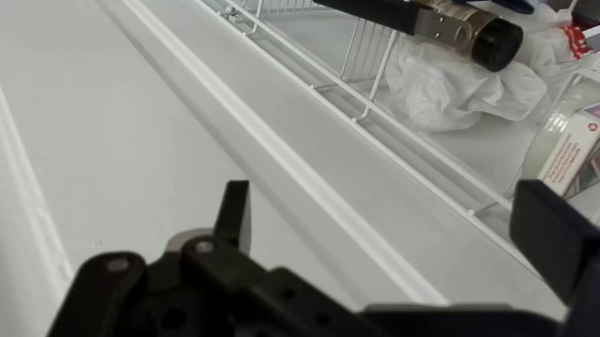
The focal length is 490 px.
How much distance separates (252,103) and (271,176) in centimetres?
10.5

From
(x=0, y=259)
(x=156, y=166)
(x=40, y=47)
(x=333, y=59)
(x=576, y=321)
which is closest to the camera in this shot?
(x=576, y=321)

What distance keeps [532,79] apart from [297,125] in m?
0.219

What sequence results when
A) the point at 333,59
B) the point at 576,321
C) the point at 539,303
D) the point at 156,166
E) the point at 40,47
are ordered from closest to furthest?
the point at 576,321
the point at 539,303
the point at 156,166
the point at 40,47
the point at 333,59

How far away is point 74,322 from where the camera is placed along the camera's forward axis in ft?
0.298

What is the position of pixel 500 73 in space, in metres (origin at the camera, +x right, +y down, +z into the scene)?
(0.183, -0.087, 0.446)

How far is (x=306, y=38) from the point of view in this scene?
23.46 inches

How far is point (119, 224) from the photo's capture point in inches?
11.75

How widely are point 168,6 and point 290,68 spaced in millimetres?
198

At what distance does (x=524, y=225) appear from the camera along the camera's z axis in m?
0.154

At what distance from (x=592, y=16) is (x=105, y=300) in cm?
176.6

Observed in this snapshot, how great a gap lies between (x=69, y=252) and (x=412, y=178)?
250mm

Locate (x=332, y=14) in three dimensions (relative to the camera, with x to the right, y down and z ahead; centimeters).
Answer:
(4.6, -21.7, 67.8)

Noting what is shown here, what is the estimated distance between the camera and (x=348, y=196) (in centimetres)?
35.8

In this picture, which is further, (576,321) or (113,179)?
(113,179)

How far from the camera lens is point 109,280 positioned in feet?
0.334

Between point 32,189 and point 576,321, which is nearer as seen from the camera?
point 576,321

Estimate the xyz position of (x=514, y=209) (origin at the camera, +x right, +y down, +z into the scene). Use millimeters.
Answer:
(70, 13, 162)

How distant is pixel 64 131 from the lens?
0.361 m

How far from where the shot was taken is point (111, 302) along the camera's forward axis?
9.6 centimetres

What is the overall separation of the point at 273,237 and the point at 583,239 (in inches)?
8.19

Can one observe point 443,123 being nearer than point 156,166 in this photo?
No

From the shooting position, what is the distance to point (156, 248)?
0.949 feet
